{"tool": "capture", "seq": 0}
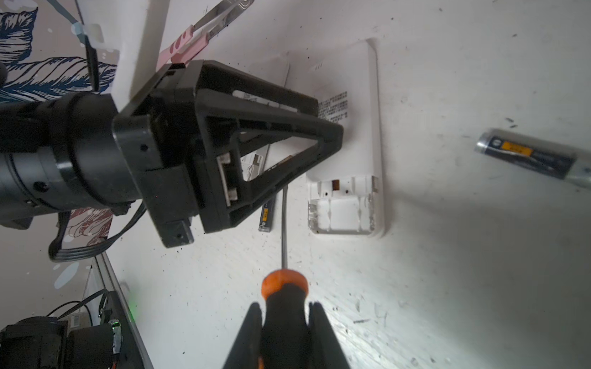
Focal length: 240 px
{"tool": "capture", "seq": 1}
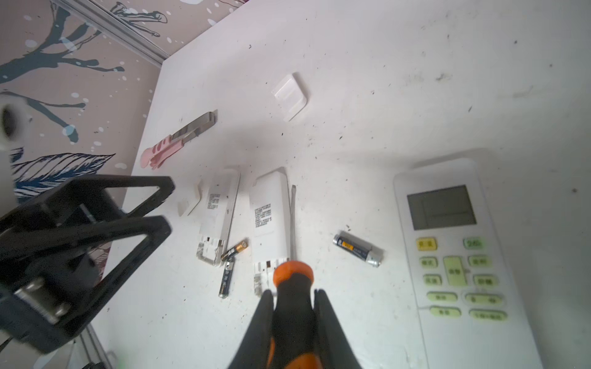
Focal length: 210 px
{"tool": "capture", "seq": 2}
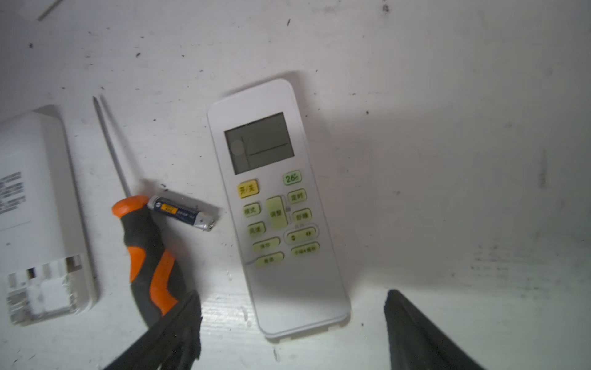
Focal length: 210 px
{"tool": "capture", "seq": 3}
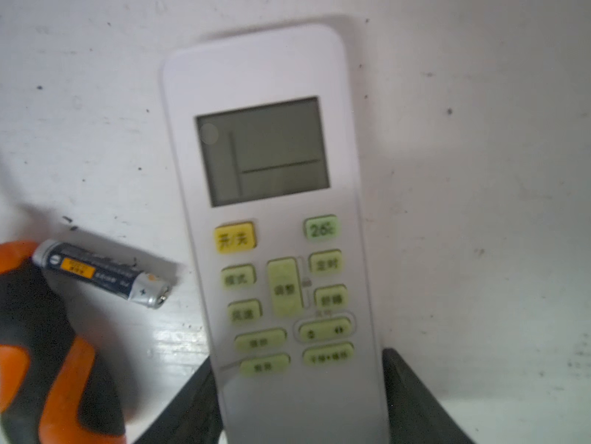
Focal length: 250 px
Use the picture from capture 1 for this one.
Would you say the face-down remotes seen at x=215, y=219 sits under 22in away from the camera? Yes.
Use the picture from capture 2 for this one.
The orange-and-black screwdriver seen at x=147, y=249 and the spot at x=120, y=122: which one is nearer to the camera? Of the spot at x=120, y=122 and the orange-and-black screwdriver seen at x=147, y=249, the one nearer the lens is the orange-and-black screwdriver seen at x=147, y=249.
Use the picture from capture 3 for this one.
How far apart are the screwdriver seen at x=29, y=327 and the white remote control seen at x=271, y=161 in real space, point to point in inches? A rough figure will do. The distance from the screwdriver seen at x=29, y=327 to the white remote control seen at x=271, y=161 is 4in.
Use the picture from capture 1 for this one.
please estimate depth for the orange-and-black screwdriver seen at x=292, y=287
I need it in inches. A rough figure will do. The orange-and-black screwdriver seen at x=292, y=287 sits 4in from the camera.
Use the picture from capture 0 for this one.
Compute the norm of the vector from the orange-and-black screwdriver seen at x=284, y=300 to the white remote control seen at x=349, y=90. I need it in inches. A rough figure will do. The direct distance between the orange-and-black screwdriver seen at x=284, y=300 and the white remote control seen at x=349, y=90 works out to 5in.
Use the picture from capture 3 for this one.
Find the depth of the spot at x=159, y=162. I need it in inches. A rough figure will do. Judging by eye, the spot at x=159, y=162 is 3in from the camera.
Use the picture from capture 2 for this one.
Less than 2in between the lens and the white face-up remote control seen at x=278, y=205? No.
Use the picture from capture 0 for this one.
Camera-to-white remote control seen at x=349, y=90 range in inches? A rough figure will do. The camera sees the white remote control seen at x=349, y=90 at a depth of 6in.
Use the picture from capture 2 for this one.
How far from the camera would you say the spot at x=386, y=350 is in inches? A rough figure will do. Judging by eye, the spot at x=386, y=350 is 5in from the camera.
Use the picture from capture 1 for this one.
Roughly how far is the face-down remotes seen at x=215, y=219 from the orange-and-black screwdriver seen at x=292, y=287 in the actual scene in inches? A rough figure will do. The Euclidean distance from the face-down remotes seen at x=215, y=219 to the orange-and-black screwdriver seen at x=292, y=287 measures 9in.
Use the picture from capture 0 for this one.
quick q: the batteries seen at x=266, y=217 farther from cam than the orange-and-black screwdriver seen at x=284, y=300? Yes.
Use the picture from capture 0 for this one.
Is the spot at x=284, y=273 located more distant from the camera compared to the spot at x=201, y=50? No.
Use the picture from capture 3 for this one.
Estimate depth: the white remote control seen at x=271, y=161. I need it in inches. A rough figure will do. The white remote control seen at x=271, y=161 has a depth from the camera of 3in.
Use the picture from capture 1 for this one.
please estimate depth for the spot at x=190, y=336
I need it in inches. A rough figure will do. The depth at the spot at x=190, y=336 is 11in.
